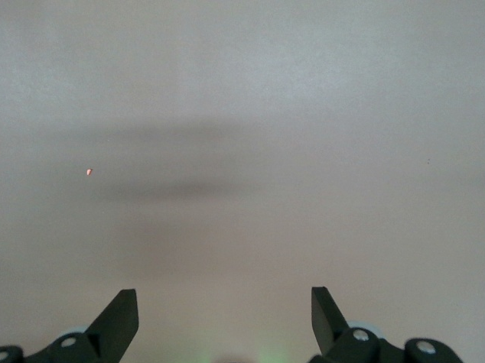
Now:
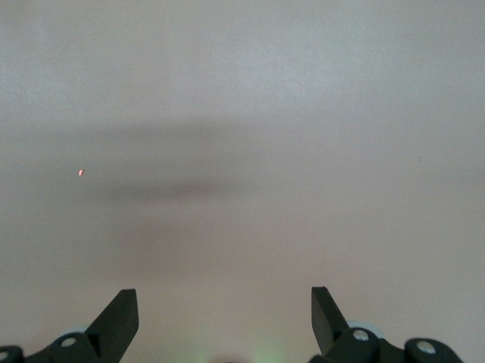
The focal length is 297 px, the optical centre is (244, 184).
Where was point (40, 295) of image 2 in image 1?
[47, 293]
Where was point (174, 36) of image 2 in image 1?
[182, 36]
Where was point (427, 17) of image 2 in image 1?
[436, 17]
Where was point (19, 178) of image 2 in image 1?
[28, 177]
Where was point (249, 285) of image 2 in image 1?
[255, 286]
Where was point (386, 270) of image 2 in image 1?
[393, 272]
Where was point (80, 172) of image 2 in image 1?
[88, 171]
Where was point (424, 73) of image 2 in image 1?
[433, 75]
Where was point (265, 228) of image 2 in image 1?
[271, 228]
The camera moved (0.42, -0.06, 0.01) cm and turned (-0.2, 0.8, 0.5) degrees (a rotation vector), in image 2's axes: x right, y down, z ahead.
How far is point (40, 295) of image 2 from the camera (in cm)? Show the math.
Same point in image 1: (47, 293)
Lens distortion: small
With the camera's turn undone = (47, 293) rotated by (0.2, -0.8, -0.5) degrees = (42, 295)
Shift in x = 42 − 40 = 2 px, too small to triangulate
Depth by eye ≈ 64.5 cm
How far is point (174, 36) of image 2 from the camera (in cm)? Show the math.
Same point in image 1: (182, 36)
Lens distortion: small
With the camera's turn undone = (182, 36) rotated by (0.2, -0.8, -0.5) degrees = (176, 35)
Shift in x = 176 − 174 = 2 px, too small to triangulate
Depth by eye ≈ 49.4 cm
